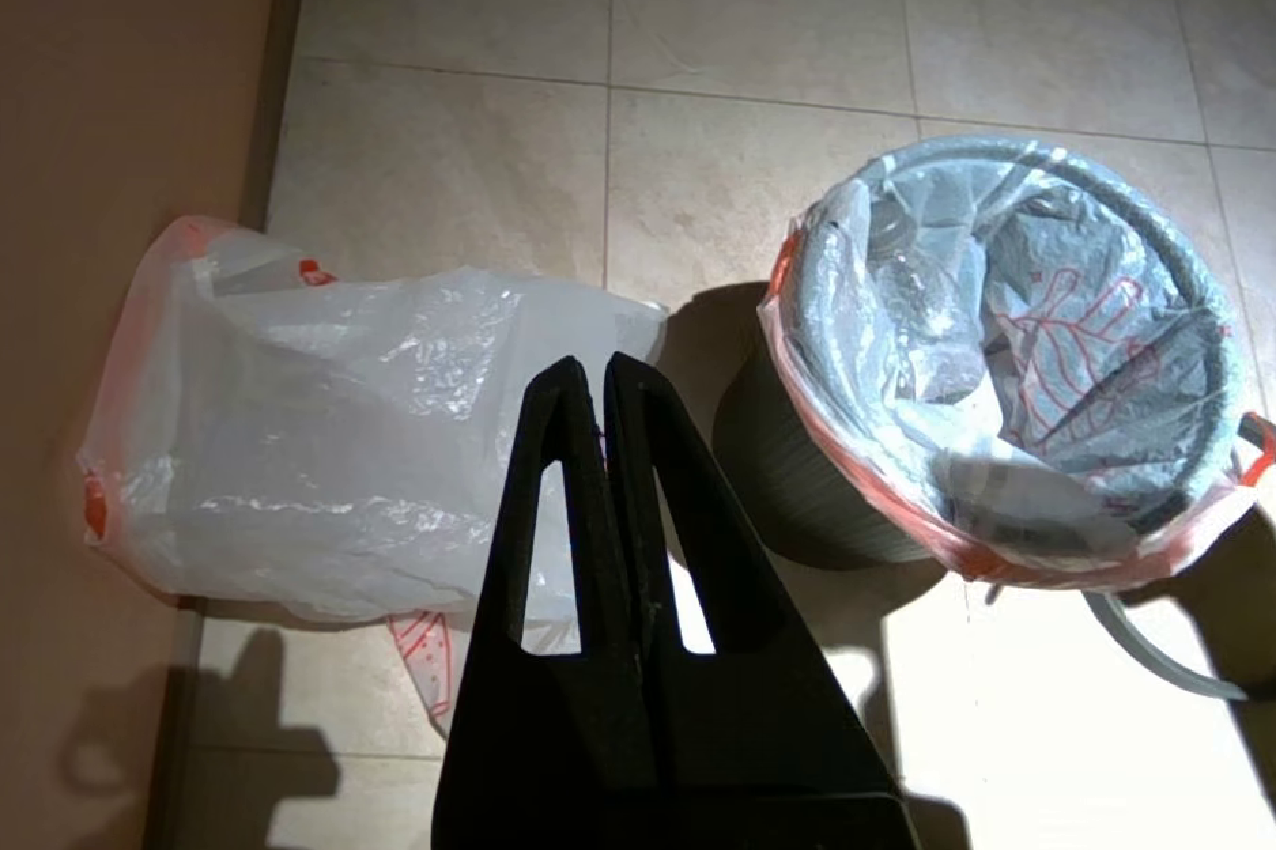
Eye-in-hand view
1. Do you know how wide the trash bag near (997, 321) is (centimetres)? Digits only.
26.6
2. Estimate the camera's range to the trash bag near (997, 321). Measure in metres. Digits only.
0.605
